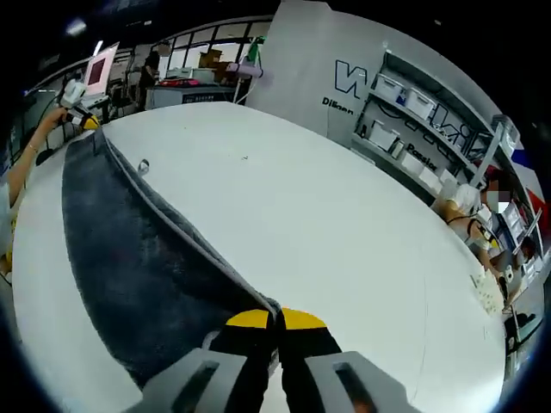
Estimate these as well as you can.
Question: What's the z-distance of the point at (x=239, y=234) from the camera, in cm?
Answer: 23.3 centimeters

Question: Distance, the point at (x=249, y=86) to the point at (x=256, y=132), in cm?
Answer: 234.9 centimeters

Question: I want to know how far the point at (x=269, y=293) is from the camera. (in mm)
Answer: 185 millimeters

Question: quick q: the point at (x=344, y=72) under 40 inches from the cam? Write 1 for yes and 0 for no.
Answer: 0

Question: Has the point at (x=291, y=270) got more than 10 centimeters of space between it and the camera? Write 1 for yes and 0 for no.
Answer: 1

